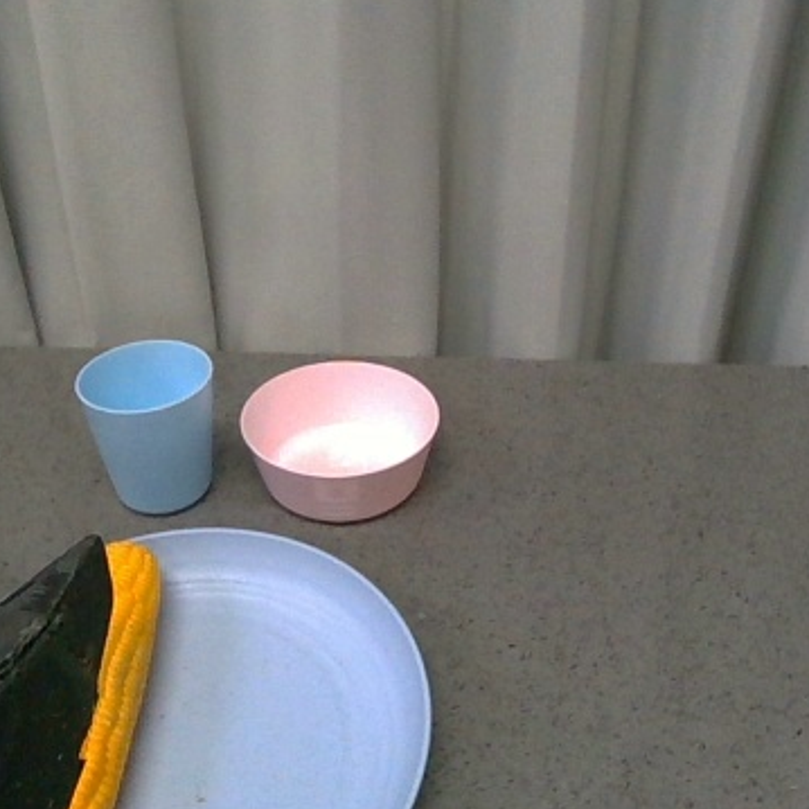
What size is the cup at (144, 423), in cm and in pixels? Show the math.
Real size ≈ 10.2 cm
Endpoints: (144, 341), (144, 512)
Size in the image = 512 − 341 = 171 px
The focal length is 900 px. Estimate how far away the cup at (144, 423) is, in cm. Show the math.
Distance from the camera = focal length × real size ÷ size in the image = 900 × 10.2 ÷ 171 = 53.7 cm
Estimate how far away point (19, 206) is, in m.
0.66
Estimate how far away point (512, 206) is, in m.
0.63
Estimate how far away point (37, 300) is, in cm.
70.6
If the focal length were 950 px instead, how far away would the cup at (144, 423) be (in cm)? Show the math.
Distance from the camera = focal length × real size ÷ size in the image = 950 × 10.2 ÷ 171 = 56.7 cm
